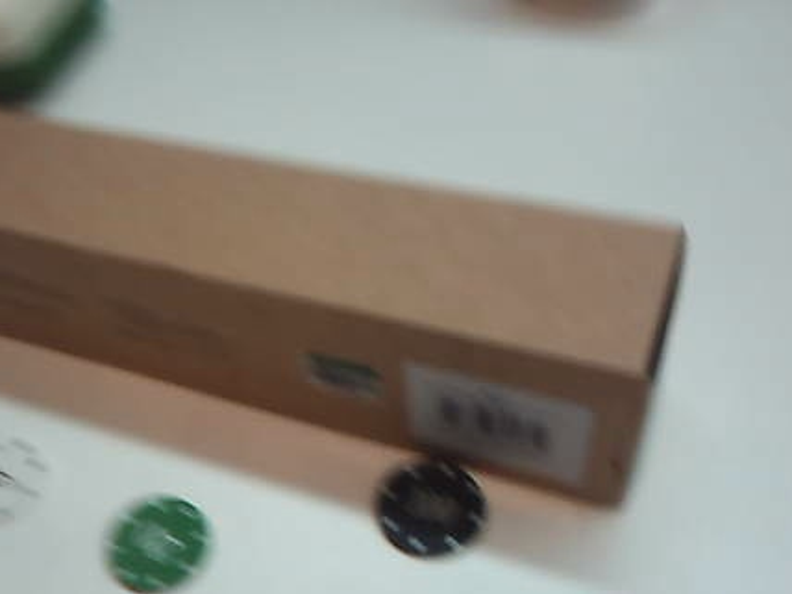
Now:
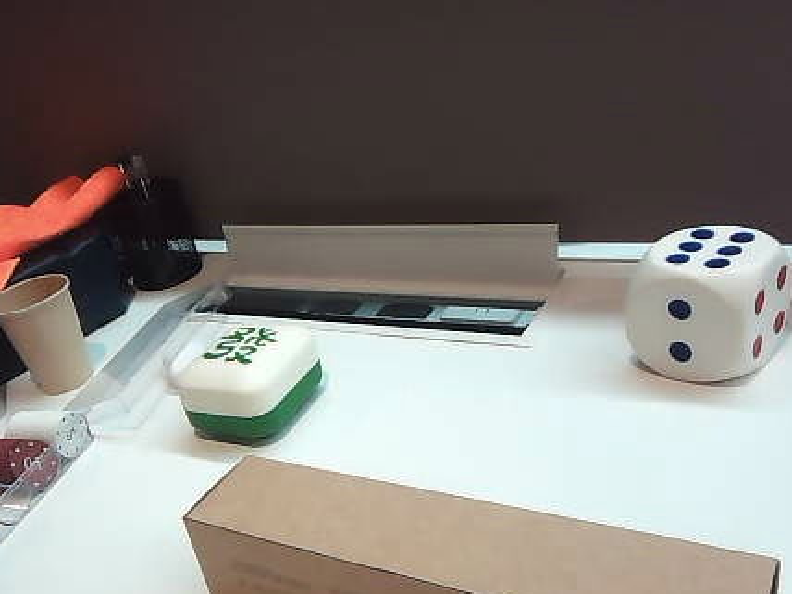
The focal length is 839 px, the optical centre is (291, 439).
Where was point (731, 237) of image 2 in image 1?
out of view
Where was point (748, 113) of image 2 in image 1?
out of view
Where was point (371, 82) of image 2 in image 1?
out of view
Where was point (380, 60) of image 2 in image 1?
out of view
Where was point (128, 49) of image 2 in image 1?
out of view
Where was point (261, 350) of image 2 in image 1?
out of view
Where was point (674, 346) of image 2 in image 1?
out of view
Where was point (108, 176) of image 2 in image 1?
out of view
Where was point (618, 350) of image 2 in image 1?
out of view
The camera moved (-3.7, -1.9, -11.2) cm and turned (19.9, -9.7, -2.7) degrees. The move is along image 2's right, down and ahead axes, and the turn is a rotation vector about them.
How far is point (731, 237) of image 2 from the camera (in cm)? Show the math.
Same point in image 1: out of view, so can't triangulate
Estimated depth ≈ 56.8 cm
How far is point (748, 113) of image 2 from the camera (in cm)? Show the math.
Same point in image 1: out of view, so can't triangulate
Estimated depth ≈ 61.7 cm
